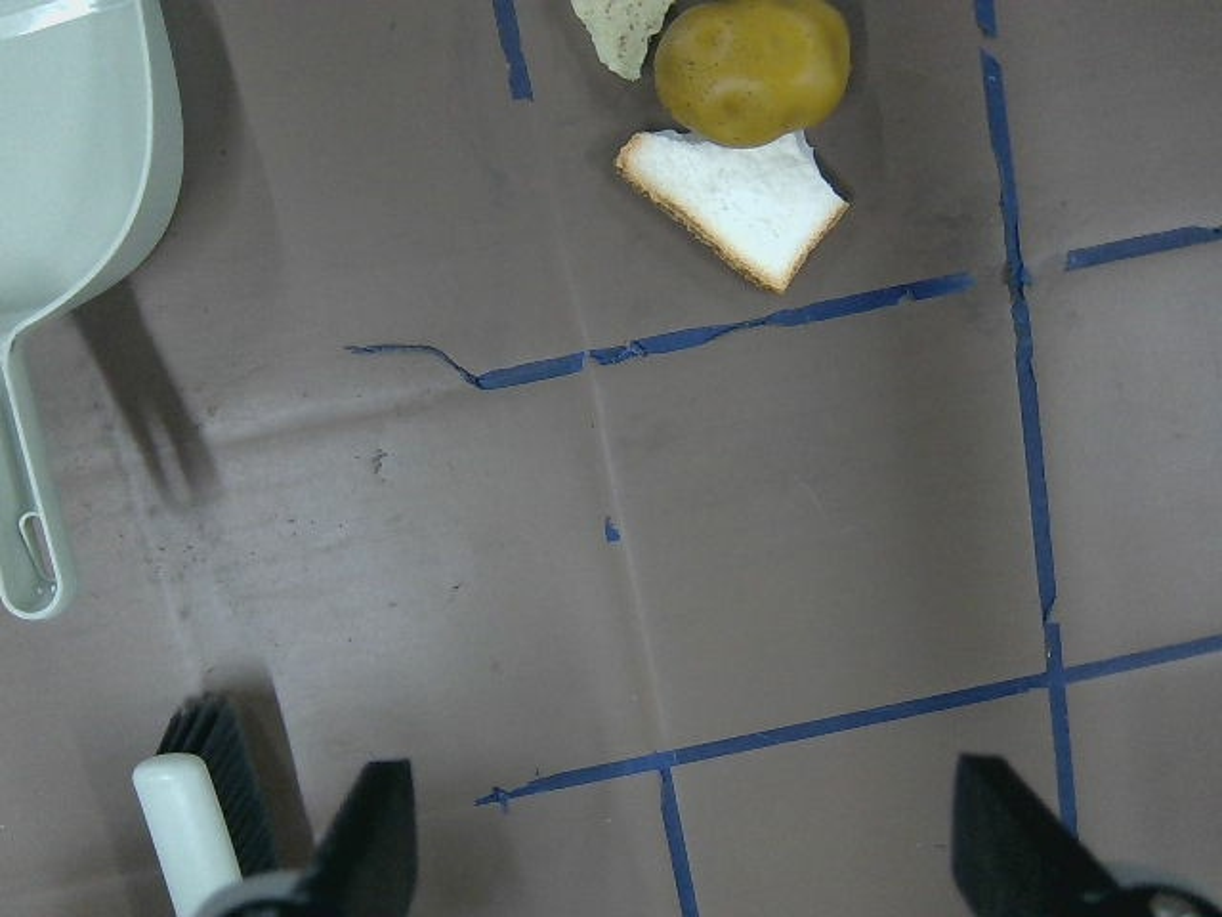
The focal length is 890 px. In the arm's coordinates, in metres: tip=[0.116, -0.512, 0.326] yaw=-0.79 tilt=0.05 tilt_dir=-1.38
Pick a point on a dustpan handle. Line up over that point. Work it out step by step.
Dustpan handle: pixel (35, 562)
Where the gripper would land: (615, 481)
Error right in the image ≈ -0.271 m
Error up in the image ≈ -0.019 m
Image right, in the arm's axes = (cos(yaw), sin(yaw)) = (cos(-0.79), sin(-0.79)) = (0.704, -0.710)
Image up, in the arm's axes = (-sin(yaw), cos(yaw)) = (0.710, 0.704)
Move = error right × image right + error up × image up = -0.271 × (0.704, -0.710) + (-0.019) × (0.710, 0.704) = (-0.204, 0.179) m
Target = tip + move = (0.116, -0.512) + (-0.204, 0.179) = (-0.088, -0.333) m
Distance to move = √((-0.204)² + 0.179²) = 0.271 m
Lined up already (within 0.02 m)? 0.271 ≥ 0.02, so no
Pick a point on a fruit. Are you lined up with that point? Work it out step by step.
Fruit: pixel (749, 71)
Where the gripper would land: (615, 481)
Error right in the image ≈ 0.062 m
Error up in the image ≈ 0.196 m
Image right, in the arm's axes = (cos(yaw), sin(yaw)) = (cos(-0.79), sin(-0.79)) = (0.704, -0.710)
Image up, in the arm's axes = (-sin(yaw), cos(yaw)) = (0.710, 0.704)
Move = error right × image right + error up × image up = 0.062 × (0.704, -0.710) + 0.196 × (0.710, 0.704) = (0.183, 0.094) m
Target = tip + move = (0.116, -0.512) + (0.183, 0.094) = (0.299, -0.418) m
Distance to move = √(0.183² + 0.094²) = 0.206 m
Lined up (within 0.02 m)? 0.206 ≥ 0.02, so no
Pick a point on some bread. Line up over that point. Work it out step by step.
Bread: pixel (760, 205)
Where the gripper would land: (615, 481)
Error right in the image ≈ 0.076 m
Error up in the image ≈ 0.144 m
Image right, in the arm's axes = (cos(yaw), sin(yaw)) = (cos(-0.79), sin(-0.79)) = (0.704, -0.710)
Image up, in the arm's axes = (-sin(yaw), cos(yaw)) = (0.710, 0.704)
Move = error right × image right + error up × image up = 0.076 × (0.704, -0.710) + 0.144 × (0.710, 0.704) = (0.156, 0.047) m
Target = tip + move = (0.116, -0.512) + (0.156, 0.047) = (0.272, -0.465) m
Distance to move = √(0.156² + 0.047²) = 0.163 m
Lined up already (within 0.02 m)? 0.163 ≥ 0.02, so no
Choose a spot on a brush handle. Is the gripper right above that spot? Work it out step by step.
Brush handle: pixel (197, 858)
Where the gripper would land: (615, 481)
Error right in the image ≈ -0.222 m
Error up in the image ≈ -0.184 m
Image right, in the arm's axes = (cos(yaw), sin(yaw)) = (cos(-0.79), sin(-0.79)) = (0.704, -0.710)
Image up, in the arm's axes = (-sin(yaw), cos(yaw)) = (0.710, 0.704)
Move = error right × image right + error up × image up = -0.222 × (0.704, -0.710) + (-0.184) × (0.710, 0.704) = (-0.287, 0.028) m
Target = tip + move = (0.116, -0.512) + (-0.287, 0.028) = (-0.171, -0.484) m
Distance to move = √((-0.287)² + 0.028²) = 0.288 m
Lined up (within 0.02 m)? 0.288 ≥ 0.02, so no
